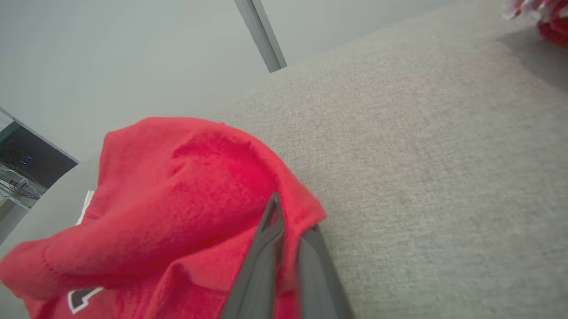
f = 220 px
1. Where along the depth axis is the spot at pixel x=451, y=240, counting from the camera?
a) 33.1 cm
b) 9.5 cm
c) 17.7 cm
b
2. Say the depth of the spot at pixel x=455, y=25.
a) 20.5 cm
b) 39.7 cm
a
3. What distance is the spot at pixel x=392, y=131 from the camera at?
a) 6.9 cm
b) 14.6 cm
c) 3.3 cm
b
4. From this vantage point, how far off is the spot at pixel x=131, y=249?
a) 5.3 cm
b) 1.3 cm
c) 10.7 cm
d) 2.7 cm
c
5. Is the camera closer to the spot at pixel x=410, y=294 than to the spot at pixel x=407, y=204?
a) No
b) Yes
b
6. At what distance from the camera does the spot at pixel x=441, y=183 appear?
a) 11.0 cm
b) 20.4 cm
a
7. Please compute the straight-line distance between the spot at pixel x=410, y=294 and the spot at pixel x=451, y=240.
a) 6.3 cm
b) 3.0 cm
b
